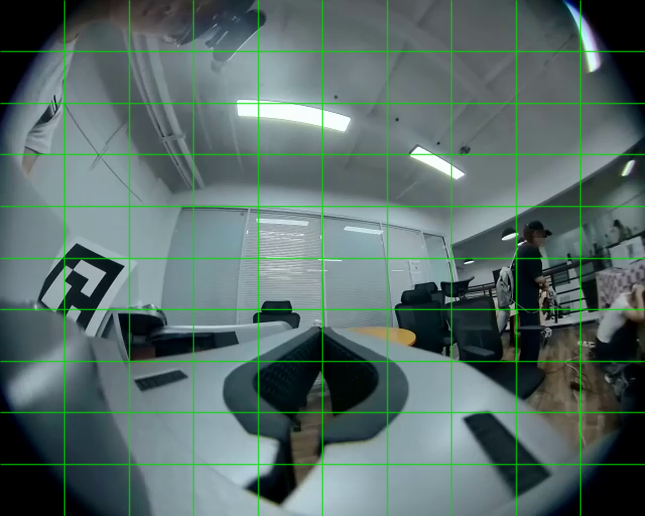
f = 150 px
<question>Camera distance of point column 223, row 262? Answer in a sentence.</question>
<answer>Point column 223, row 262 sits about 1.73m away.</answer>
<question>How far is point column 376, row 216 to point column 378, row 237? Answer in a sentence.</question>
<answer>They're about 0.42m apart.</answer>
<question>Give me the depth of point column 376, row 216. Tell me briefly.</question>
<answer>Somewhere near 2.61m.</answer>
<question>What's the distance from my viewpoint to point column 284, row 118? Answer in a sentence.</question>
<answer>It's 1.27m away.</answer>
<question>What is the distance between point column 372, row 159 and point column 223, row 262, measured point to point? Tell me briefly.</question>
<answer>approx 3.05m</answer>
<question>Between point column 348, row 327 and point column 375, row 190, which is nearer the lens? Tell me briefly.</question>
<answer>Should be point column 348, row 327.</answer>
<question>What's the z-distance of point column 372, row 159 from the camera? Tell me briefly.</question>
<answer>Somewhere near 2.56m.</answer>
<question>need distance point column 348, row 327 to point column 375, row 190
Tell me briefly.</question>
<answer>Around 2.51m.</answer>
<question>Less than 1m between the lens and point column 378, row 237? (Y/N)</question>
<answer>N</answer>
